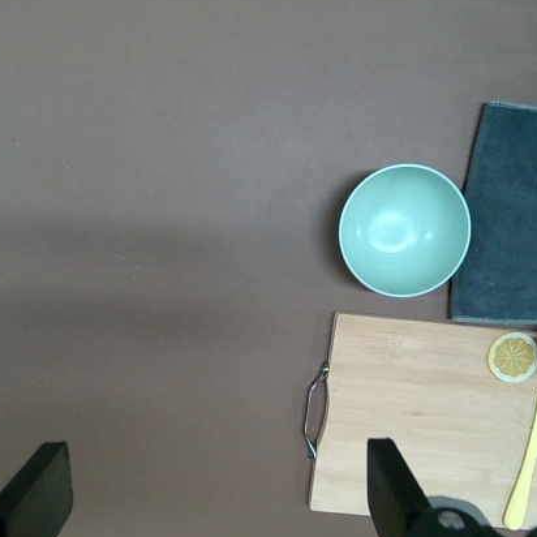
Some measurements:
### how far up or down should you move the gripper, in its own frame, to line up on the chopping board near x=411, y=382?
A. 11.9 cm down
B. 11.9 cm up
A

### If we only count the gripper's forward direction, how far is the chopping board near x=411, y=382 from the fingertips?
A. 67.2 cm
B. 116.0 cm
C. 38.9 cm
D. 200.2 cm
C

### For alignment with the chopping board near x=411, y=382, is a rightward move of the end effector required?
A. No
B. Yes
B

